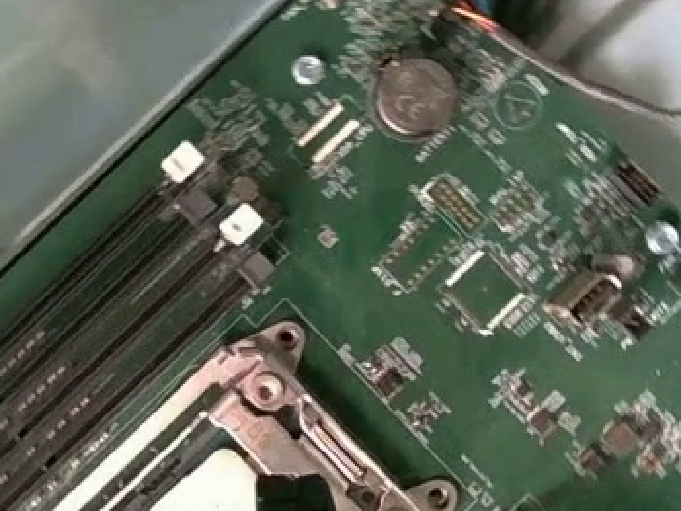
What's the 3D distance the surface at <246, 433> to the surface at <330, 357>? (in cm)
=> Approximately 2.9 cm.
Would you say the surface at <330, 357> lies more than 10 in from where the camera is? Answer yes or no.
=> No.
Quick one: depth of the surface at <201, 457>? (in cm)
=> Approximately 19.6 cm.
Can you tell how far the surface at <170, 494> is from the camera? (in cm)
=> Approximately 19.1 cm.
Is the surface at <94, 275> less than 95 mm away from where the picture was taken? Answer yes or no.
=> No.
